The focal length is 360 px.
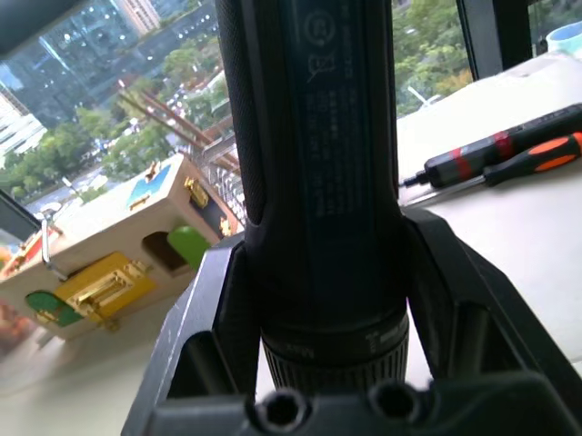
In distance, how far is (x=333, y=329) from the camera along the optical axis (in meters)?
0.078

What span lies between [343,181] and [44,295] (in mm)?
506

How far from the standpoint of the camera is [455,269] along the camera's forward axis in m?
0.065

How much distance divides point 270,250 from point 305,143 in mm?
24

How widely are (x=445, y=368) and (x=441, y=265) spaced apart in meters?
0.019

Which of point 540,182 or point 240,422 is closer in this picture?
point 240,422

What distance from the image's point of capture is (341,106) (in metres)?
0.062

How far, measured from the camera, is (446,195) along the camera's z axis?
345mm

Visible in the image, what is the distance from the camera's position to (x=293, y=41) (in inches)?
2.29

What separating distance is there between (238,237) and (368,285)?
0.033 metres

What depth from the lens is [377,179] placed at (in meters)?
0.071

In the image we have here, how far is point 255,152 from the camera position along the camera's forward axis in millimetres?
67

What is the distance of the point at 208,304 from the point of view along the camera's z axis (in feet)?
0.217

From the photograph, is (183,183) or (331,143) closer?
(331,143)

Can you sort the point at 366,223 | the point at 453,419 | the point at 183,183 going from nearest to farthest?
1. the point at 453,419
2. the point at 366,223
3. the point at 183,183

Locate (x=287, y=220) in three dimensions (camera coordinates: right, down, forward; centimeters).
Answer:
(-0.1, 0.1, 7.0)

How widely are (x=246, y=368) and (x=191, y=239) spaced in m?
0.342

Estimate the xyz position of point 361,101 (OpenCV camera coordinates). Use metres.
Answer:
(0.012, -0.020, 0.063)

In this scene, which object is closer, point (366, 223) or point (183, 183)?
point (366, 223)

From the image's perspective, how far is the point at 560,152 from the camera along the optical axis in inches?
12.04

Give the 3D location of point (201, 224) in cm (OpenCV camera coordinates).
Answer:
(-10.4, 1.0, 41.1)

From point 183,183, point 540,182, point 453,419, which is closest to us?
point 453,419

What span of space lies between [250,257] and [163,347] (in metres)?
0.026
